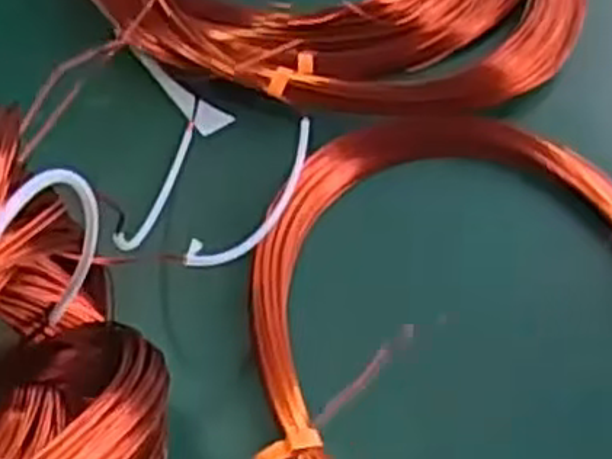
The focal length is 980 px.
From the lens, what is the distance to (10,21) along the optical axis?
463mm

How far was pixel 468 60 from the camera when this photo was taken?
0.439 metres

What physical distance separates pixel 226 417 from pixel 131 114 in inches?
5.70

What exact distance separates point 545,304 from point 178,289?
0.467ft

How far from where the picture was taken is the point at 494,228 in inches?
15.59

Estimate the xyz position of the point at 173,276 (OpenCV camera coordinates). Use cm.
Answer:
(-5.2, 1.9, 38.5)

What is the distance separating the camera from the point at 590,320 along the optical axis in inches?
14.82

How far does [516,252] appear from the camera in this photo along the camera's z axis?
392 mm

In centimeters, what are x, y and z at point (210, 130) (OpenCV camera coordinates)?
(-4.2, -4.4, 42.3)

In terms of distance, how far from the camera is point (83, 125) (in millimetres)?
411

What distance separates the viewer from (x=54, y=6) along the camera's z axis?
0.466 m

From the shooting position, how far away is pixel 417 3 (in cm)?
45.7

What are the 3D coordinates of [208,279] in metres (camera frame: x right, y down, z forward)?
(-0.039, 0.020, 0.387)

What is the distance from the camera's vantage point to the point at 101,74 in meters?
0.423
